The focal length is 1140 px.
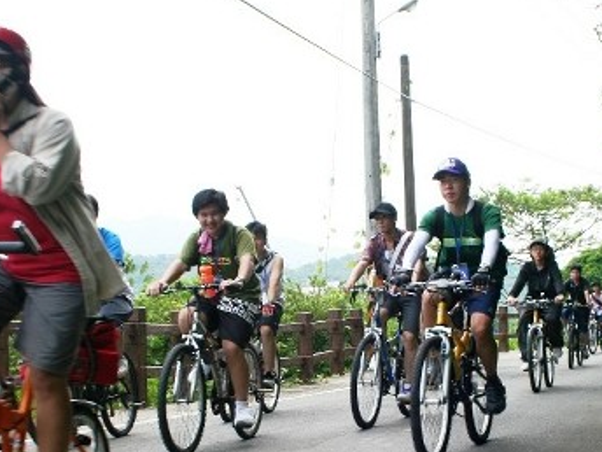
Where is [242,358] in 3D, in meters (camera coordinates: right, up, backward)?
(-0.45, -1.01, -8.61)

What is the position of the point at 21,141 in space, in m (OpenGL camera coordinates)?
(-1.08, 0.33, -4.39)

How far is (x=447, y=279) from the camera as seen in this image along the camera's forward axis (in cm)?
827

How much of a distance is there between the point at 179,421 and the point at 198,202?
5.44ft

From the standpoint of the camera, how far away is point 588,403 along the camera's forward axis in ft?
40.4

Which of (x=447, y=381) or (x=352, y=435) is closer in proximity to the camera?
(x=447, y=381)

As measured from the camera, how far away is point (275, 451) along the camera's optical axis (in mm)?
8280

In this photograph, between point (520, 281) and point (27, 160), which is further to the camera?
point (520, 281)

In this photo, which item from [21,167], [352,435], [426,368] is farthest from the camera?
[352,435]

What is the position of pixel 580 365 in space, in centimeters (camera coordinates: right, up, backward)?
(524, -261, -2131)

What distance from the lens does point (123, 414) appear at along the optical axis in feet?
37.5

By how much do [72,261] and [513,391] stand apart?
10493mm

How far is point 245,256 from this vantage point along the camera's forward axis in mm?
8502

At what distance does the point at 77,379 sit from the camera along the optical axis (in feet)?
19.4

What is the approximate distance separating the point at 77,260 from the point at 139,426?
6.32 metres

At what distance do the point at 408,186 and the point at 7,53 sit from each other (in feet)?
81.0

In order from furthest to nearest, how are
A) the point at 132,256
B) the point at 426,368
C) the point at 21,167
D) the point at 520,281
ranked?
1. the point at 132,256
2. the point at 520,281
3. the point at 426,368
4. the point at 21,167

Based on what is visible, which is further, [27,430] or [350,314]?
[350,314]

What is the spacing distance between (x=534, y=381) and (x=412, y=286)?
6603mm

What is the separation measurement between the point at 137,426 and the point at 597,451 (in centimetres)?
431

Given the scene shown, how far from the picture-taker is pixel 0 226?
449 centimetres

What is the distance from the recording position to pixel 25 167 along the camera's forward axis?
164 inches

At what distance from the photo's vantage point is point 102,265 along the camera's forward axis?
4539 millimetres
